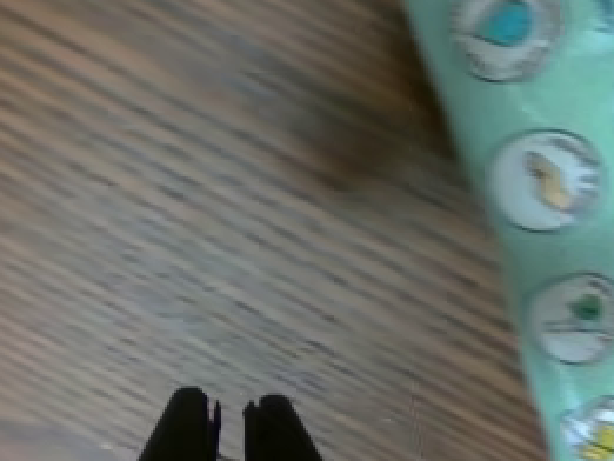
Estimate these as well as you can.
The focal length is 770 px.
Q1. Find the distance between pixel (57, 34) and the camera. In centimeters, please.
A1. 11.3cm

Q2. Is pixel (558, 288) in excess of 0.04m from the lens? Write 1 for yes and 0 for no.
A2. 1

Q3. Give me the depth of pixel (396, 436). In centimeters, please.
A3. 14.1cm

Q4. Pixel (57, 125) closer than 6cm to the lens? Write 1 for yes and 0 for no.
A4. 0

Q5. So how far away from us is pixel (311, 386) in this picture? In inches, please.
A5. 5.5in

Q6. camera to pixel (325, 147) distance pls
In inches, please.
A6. 4.6in

